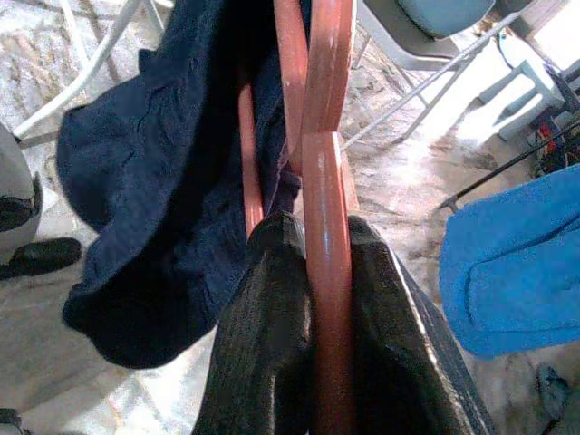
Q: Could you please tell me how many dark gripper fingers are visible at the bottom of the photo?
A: Two fingers.
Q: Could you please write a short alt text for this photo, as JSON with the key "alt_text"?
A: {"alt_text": "A gripper's dark fingers at a glossy reddish-pink bar, with dark blue fabric hanging beside it above a marbled floor and chairs in the background."}
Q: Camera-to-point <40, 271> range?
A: Depth: 72.7 cm.
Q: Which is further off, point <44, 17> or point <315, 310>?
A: That would be point <44, 17>.
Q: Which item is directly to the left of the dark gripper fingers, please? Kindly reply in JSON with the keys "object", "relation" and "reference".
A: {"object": "dark blue fabric", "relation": "left of", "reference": "dark gripper fingers"}
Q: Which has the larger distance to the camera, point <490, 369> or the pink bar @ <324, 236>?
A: Point <490, 369>, I'd say.
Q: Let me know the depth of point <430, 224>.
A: 123.5 cm, roughly.
